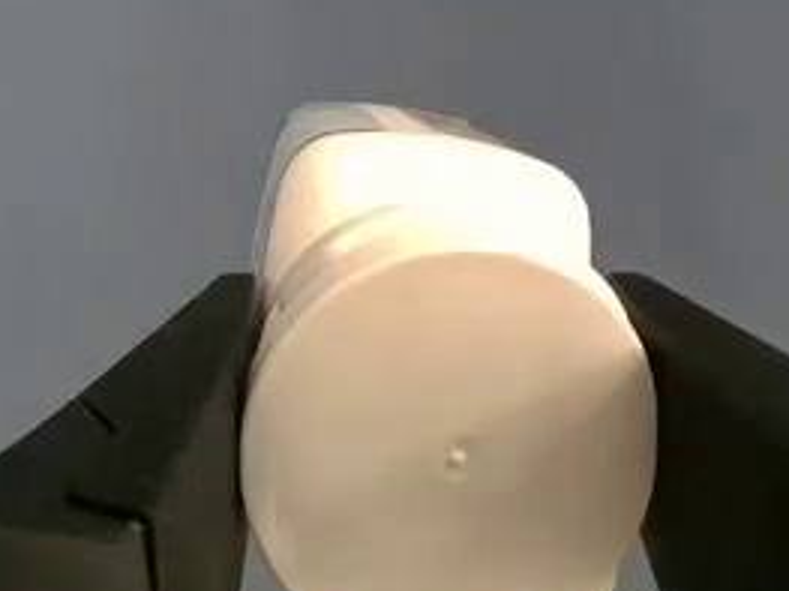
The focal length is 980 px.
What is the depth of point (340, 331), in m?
0.083
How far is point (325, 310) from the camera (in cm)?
8.3
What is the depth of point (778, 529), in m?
0.071
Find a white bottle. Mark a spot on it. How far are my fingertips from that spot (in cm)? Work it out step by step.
Where the fingertips would meet: at (458, 325), depth ≈ 10.9 cm
White bottle: at (448, 439), depth ≈ 8.6 cm
Ahead = object depth − fingertip depth = 8.6 − 10.9 = -2.3 cm
Right of the fingertips ≈ -0.3 cm
Down from the fingertips ≈ 0.6 cm
Total distance = √(ahead² + right² + down²) = √((-2.3)² + (-0.3)² + 0.6²) = 2.4 cm
